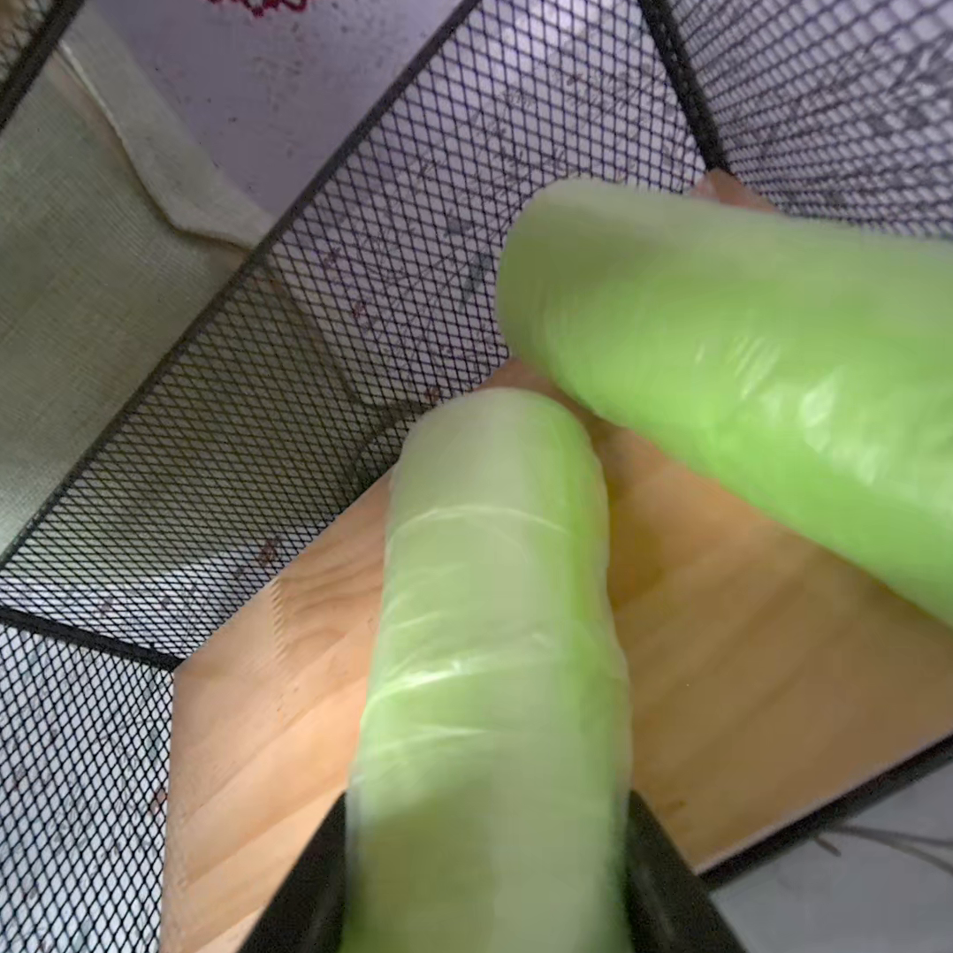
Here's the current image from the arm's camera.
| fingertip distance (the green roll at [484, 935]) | 0.021m |
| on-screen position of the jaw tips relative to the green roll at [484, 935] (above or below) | above |
